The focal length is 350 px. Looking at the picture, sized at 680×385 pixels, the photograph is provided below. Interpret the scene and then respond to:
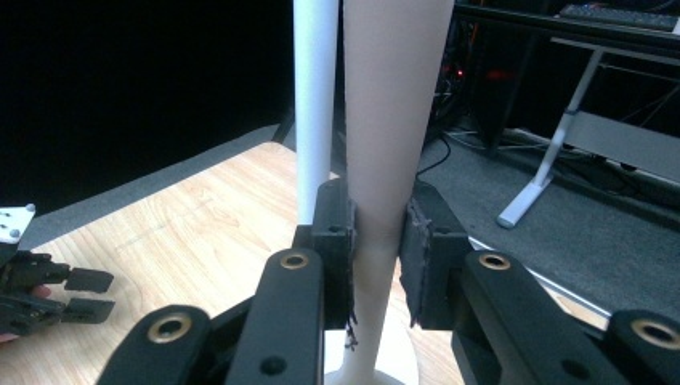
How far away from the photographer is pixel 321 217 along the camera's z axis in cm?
8.1

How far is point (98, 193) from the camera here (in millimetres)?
1350

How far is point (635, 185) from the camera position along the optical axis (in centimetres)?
167.1

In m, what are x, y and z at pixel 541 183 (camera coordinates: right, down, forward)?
(0.925, -0.038, 1.590)

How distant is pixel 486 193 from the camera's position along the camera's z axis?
1615mm

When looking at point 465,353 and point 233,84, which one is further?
point 233,84

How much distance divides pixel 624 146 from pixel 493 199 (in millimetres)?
517

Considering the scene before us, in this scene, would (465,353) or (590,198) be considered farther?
(590,198)

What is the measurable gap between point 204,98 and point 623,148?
1.722 meters

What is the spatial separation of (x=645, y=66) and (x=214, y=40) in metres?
1.656

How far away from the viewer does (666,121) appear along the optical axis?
55.48 inches

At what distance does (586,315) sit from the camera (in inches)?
15.99

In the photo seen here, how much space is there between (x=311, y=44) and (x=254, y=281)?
13.67 inches

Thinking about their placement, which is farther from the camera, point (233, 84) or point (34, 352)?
point (233, 84)

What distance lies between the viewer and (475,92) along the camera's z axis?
80.63 inches

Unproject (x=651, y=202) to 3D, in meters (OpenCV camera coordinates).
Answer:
(1.427, 0.050, 1.581)

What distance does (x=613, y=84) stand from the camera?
1465mm
